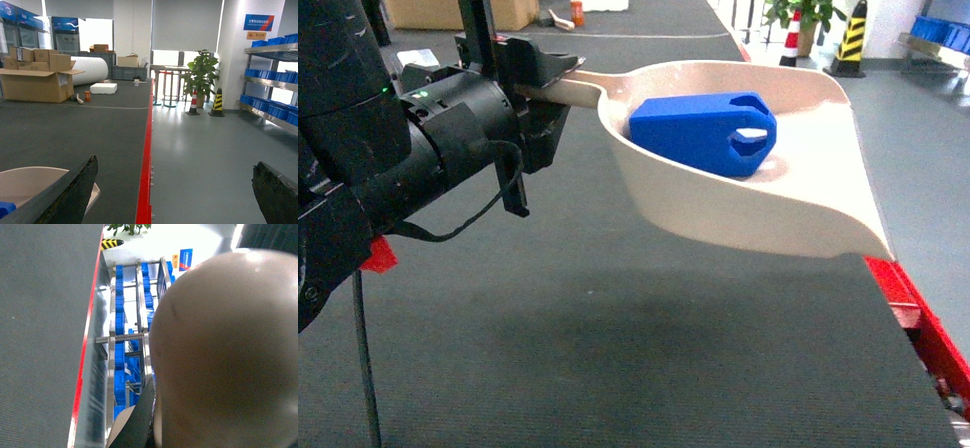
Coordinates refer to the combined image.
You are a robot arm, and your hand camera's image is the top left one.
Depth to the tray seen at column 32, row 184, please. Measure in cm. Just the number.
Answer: 34.2
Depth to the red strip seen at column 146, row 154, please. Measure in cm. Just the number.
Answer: 79.7
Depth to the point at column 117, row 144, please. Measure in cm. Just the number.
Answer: 86.9
